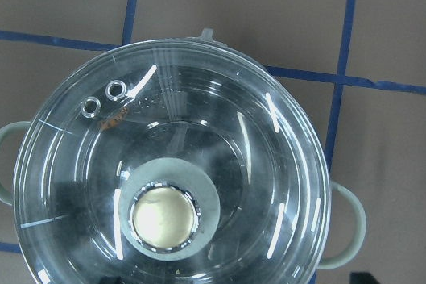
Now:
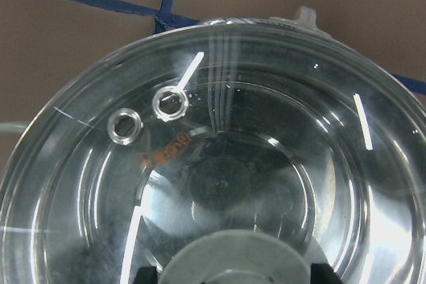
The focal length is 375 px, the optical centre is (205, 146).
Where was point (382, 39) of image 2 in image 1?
[284, 46]
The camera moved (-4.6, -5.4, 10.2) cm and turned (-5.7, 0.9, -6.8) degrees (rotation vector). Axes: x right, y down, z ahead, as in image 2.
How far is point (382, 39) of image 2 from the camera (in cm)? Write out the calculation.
In image 1: (284, 46)
Lens distortion: small
Without the rotation = (284, 46) rotated by (5.7, -0.9, 6.8) degrees = (294, 15)
Disparity in x = 294 - 382 = -88 px
Pixels from centre = 294 - 205 = 89 px
Depth = (focal length * move right - pixels from centre * move ahead) / disparity = (375 * (-4.6) - 89 * 10.2) / (-88) = (-1725 - 907.8) / (-88) = -2632.8 / (-88) = 29.9 cm
